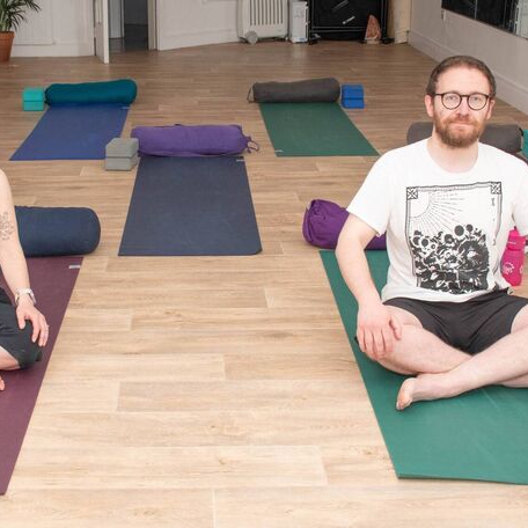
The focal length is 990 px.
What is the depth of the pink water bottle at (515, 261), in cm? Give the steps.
Endpoints: (517, 229), (510, 285)
Actual span ~ 18.3 cm
Apparent span = sqrt((517 - 510)**2 + (285 - 229)**2) = 56 px
Distance = focal length * actual span / apparent span = 990 * 18.3 / 56 = 323.5 cm
